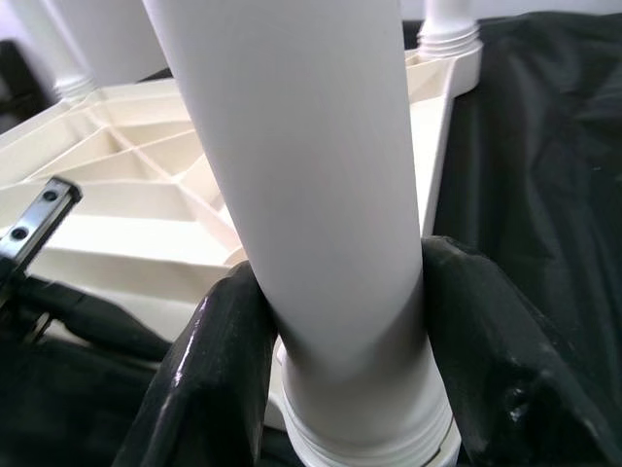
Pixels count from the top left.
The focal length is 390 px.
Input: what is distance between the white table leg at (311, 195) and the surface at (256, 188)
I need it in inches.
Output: 0.4 inches
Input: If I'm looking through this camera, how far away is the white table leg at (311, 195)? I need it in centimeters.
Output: 6.1 centimeters
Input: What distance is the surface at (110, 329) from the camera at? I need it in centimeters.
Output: 14.4 centimeters
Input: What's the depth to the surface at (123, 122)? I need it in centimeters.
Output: 35.1 centimeters
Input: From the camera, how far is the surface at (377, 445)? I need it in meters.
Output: 0.086 meters
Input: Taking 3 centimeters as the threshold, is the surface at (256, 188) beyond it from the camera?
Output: Yep
